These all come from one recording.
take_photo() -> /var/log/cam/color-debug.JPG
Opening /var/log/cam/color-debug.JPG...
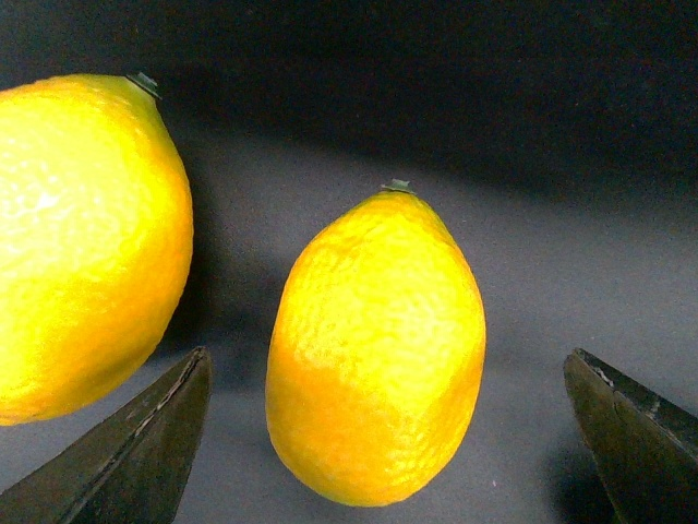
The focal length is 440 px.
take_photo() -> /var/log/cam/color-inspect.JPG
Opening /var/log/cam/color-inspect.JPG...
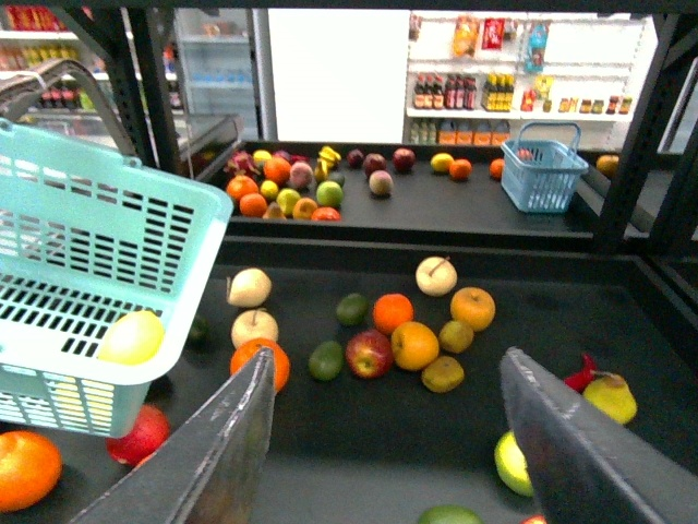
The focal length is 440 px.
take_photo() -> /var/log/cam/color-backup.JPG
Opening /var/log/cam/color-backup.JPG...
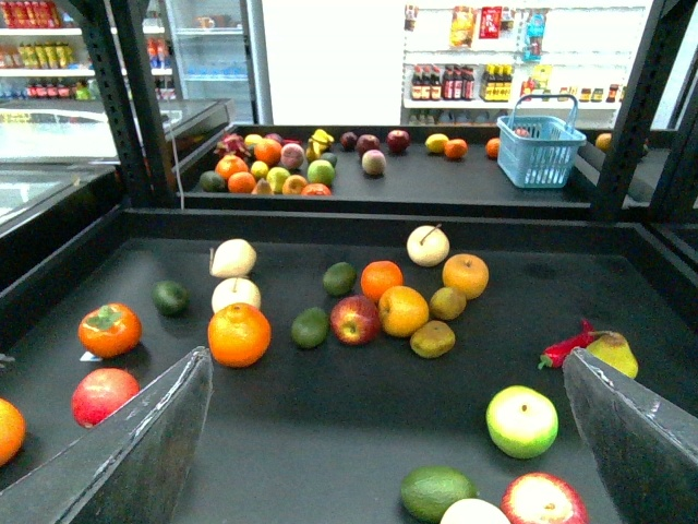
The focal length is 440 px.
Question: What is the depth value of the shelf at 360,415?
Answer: 60.1 cm.

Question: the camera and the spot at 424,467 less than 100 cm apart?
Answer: Yes.

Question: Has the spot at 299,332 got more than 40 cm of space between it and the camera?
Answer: Yes.

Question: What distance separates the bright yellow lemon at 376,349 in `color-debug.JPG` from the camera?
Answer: 9.2 cm.

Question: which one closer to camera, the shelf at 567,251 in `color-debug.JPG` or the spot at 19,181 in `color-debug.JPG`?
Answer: The spot at 19,181 in `color-debug.JPG`.

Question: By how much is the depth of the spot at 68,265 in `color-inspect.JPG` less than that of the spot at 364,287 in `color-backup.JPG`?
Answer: 21.6 cm.

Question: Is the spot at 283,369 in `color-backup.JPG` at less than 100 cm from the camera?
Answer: Yes.

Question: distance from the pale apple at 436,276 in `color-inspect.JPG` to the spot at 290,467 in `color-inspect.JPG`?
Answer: 50.2 cm.

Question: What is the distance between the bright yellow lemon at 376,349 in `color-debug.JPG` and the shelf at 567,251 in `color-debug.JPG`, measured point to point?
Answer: 9.2 cm.

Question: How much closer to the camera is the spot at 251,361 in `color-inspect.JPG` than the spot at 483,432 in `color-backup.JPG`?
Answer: 48.0 cm.

